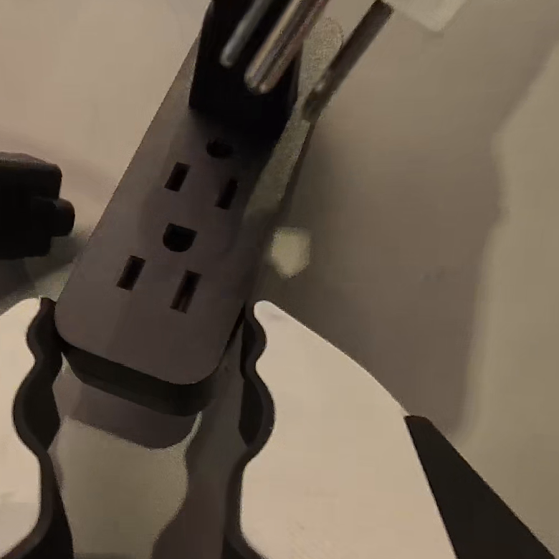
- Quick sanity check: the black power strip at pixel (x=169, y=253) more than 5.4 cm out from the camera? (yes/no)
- yes
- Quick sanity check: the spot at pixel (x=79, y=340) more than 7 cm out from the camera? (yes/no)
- yes
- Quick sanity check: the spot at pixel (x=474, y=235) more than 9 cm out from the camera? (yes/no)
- yes
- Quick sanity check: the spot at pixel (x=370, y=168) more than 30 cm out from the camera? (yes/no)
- no
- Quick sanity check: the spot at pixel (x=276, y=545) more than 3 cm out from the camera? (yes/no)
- yes
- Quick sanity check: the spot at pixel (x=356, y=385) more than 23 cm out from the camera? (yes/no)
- no
